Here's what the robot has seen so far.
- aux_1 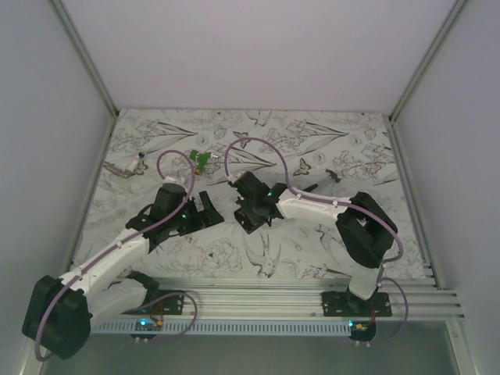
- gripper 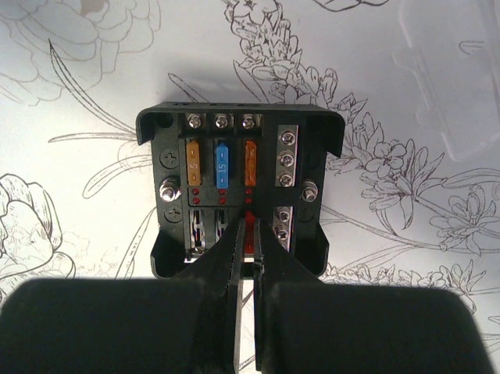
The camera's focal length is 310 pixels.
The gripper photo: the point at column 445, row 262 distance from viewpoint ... 8 inches
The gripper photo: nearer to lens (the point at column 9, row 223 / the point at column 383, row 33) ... the point at column 383, row 33
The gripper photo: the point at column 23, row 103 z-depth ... 6 inches
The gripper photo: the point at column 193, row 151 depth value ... 6 inches
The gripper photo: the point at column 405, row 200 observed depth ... 7 inches
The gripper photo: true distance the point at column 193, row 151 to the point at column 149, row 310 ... 4 inches
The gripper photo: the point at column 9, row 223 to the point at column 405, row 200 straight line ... 9 inches
